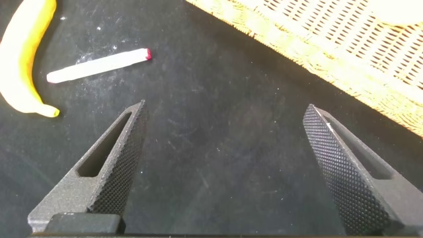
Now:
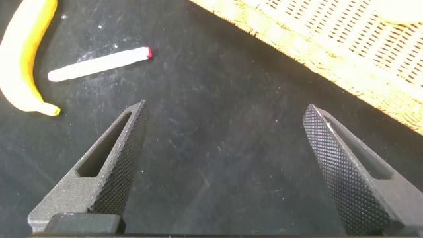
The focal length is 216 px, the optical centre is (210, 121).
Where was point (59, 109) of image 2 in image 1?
[58, 110]
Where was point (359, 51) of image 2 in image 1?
[357, 53]
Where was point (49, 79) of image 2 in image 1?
[48, 80]
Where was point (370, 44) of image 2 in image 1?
[367, 45]
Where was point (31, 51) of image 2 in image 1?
[30, 52]
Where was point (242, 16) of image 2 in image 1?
[240, 18]
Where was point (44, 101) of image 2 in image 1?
[43, 102]
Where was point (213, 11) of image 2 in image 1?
[211, 13]
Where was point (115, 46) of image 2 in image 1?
[114, 48]
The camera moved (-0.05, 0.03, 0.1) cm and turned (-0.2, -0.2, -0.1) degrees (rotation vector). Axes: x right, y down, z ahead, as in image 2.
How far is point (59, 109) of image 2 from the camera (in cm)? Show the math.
Match in image 1: (58, 110)
Lens distortion: small
Corrected for the turn = (58, 110) rotated by (0.2, 0.2, 0.1) degrees = (59, 109)
Shift in x = 59 - 59 = 0 px, too small to triangulate
Estimated depth ≈ 29.9 cm
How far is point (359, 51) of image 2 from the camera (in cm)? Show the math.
Match in image 1: (357, 53)
Lens distortion: small
Corrected for the turn = (357, 53) rotated by (0.2, 0.2, 0.1) degrees = (358, 52)
Shift in x = 358 - 359 = -1 px, too small to triangulate
Estimated depth ≈ 24.3 cm
